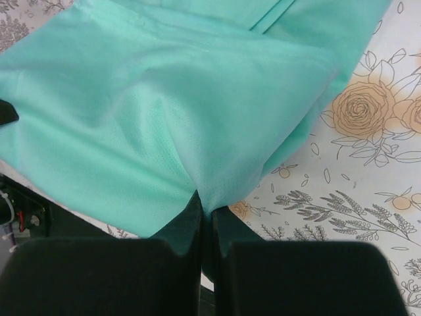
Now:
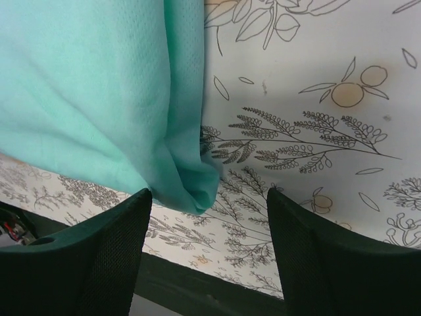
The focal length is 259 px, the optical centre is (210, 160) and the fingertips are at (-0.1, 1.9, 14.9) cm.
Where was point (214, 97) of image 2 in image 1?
[319, 178]
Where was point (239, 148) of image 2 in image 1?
[320, 212]
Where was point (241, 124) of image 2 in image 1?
[329, 199]
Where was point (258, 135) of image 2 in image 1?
[338, 209]
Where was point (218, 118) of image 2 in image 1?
[315, 191]
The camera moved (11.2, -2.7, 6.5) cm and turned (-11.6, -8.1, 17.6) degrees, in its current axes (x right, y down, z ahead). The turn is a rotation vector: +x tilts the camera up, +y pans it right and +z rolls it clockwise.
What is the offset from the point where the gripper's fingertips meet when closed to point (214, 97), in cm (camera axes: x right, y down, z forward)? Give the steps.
Match in image 1: (319, 178)
Lens distortion: small
Without the rotation = (319, 178) rotated by (11.6, 8.1, -17.6) degrees = (359, 82)
Parallax in x = 359 - 214 = 145 px
Pixels from centre = 359 - 210 = 149 px
Depth = (focal length × move right - pixels from centre × move ahead) / parallax = (259 × 11.2 - 149 × 6.5) / 145 = (2900.8 - 968.5) / 145 = 1932.3 / 145 = 13.3 cm
Right of the camera = (x - centre x) × depth / focal length = (214 - 210) × 13.3 / 259 = 0.2 cm
Down from the camera = (y - centre y) × depth / focal length = (97 - 160) × 13.3 / 259 = -3.2 cm
From the fingertips = (right, down, depth) - fingertips = (0.2, -3.2, 13.3) - (-0.1, 1.9, 14.9) = (0.3, -5.1, -1.6) cm
Is that point where the fingertips would close? no
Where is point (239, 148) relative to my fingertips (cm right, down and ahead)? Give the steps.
Match in image 1: (320, 212)
Lens distortion: small
Without the rotation = (320, 212) rotated by (11.6, 8.1, -17.6) degrees = (368, 118)
Parallax in x = 368 - 239 = 129 px
Pixels from centre = 368 - 210 = 158 px
Depth = (focal length × move right - pixels from centre × move ahead) / parallax = (259 × 11.2 - 158 × 6.5) / 129 = (2900.8 - 1027) / 129 = 1873.8 / 129 = 14.5 cm
Right of the camera = (x - centre x) × depth / focal length = (239 - 210) × 14.5 / 259 = 1.6 cm
Down from the camera = (y - centre y) × depth / focal length = (148 - 160) × 14.5 / 259 = -0.7 cm
From the fingertips = (right, down, depth) - fingertips = (1.6, -0.7, 14.5) - (-0.1, 1.9, 14.9) = (1.7, -2.6, -0.4) cm
Is that point where the fingertips would close? no
